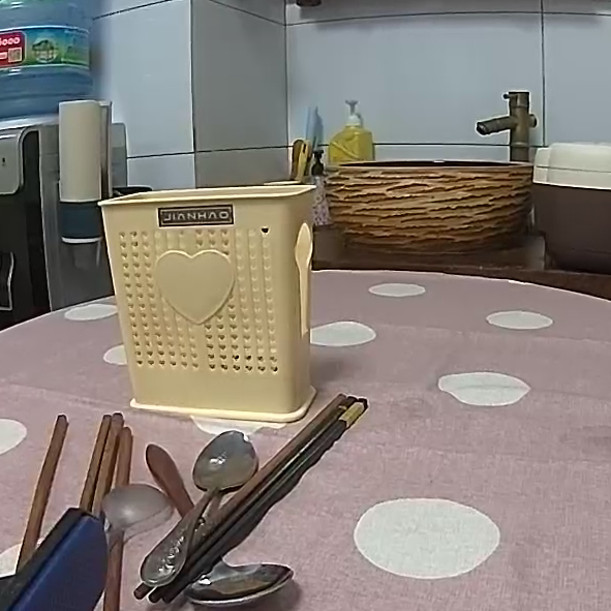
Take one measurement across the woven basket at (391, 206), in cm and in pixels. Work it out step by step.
Real size ≈ 14.3 cm
Opposite edges: (429, 162), (429, 251)
Size in the image = 251 − 162 = 89 px
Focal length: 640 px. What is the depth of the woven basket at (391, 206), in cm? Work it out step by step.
Distance from the camera = focal length × real size / size in the image = 640 × 14.3 / 89 = 102.8 cm
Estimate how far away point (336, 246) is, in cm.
113.7
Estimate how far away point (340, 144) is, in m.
1.354
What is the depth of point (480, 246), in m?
1.037
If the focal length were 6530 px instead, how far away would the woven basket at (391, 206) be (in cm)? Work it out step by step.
Distance from the camera = focal length × real size / size in the image = 6530 × 14.3 / 89 = 1049.2 cm
